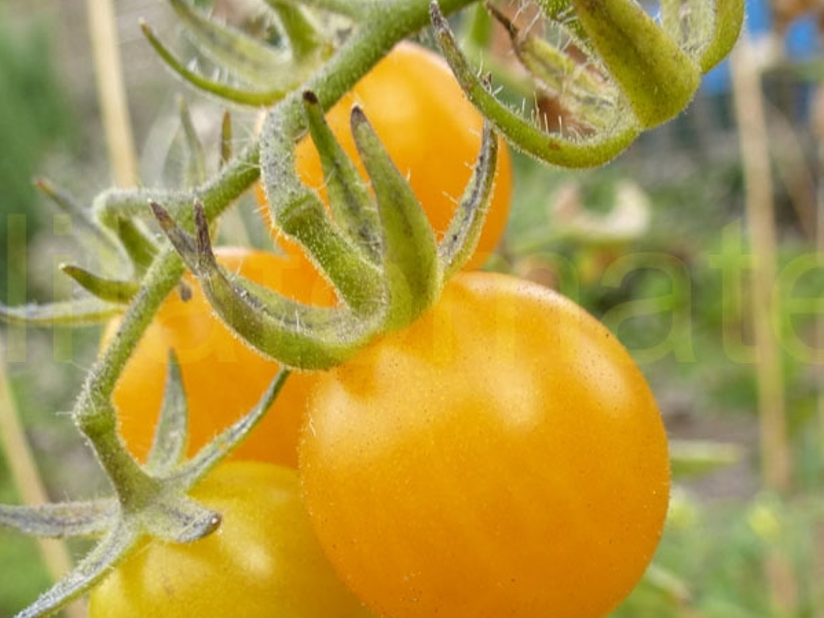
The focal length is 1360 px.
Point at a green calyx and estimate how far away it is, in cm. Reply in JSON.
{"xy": [337, 244], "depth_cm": 10.9}
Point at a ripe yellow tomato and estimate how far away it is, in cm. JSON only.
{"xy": [489, 471], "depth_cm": 10.6}
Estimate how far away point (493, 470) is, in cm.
10.6
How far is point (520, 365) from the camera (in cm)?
10.7
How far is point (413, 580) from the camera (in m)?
0.11
